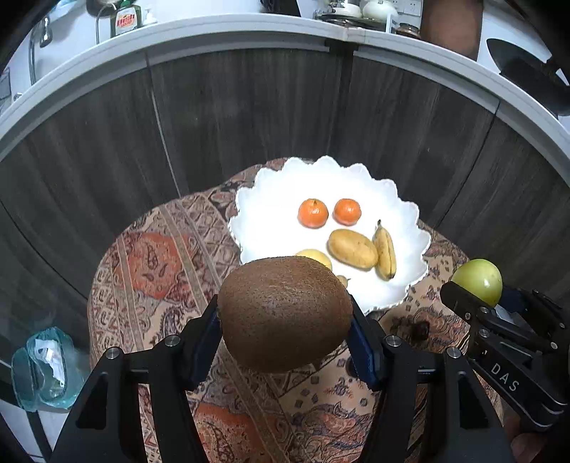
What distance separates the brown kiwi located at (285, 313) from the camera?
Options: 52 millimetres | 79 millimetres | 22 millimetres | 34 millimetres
79 millimetres

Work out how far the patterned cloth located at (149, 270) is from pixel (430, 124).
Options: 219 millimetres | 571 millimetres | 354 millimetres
571 millimetres

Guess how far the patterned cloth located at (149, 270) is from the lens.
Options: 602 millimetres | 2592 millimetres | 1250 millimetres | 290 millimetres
290 millimetres

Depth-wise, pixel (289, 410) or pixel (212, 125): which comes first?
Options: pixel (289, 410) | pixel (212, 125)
pixel (289, 410)

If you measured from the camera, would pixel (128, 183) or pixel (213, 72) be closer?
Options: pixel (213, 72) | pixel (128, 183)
pixel (213, 72)

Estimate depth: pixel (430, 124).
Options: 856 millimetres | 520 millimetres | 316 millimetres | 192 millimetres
316 millimetres

